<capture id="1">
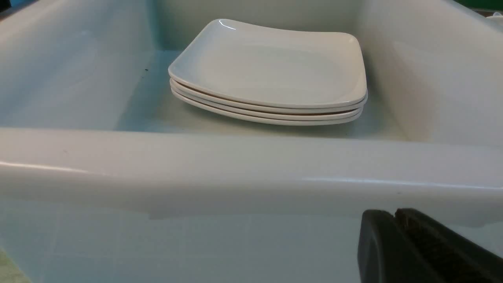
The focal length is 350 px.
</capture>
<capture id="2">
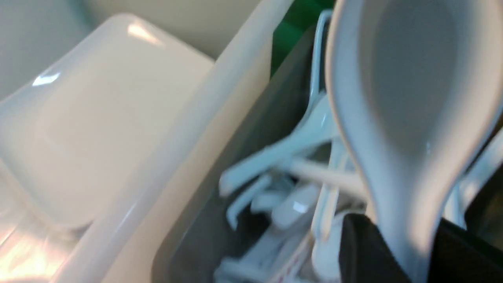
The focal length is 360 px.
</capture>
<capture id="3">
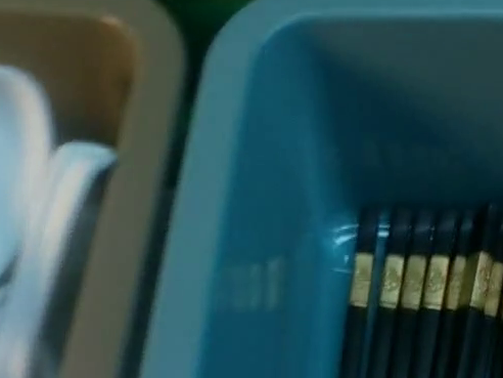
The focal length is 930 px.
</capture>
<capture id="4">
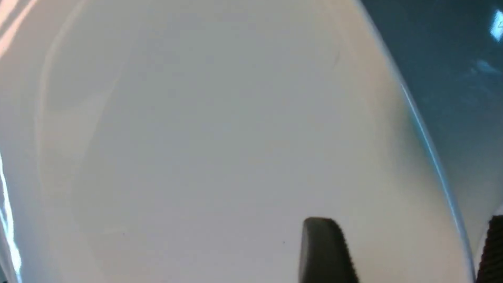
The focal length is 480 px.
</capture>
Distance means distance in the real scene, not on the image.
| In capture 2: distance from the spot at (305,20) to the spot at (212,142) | 15.6 centimeters |
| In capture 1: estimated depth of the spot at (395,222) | 10.3 centimeters |
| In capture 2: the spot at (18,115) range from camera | 40.6 centimeters |
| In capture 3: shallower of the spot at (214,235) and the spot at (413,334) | the spot at (214,235) |
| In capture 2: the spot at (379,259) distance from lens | 8.0 centimeters |
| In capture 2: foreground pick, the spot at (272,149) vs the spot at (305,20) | the spot at (272,149) |
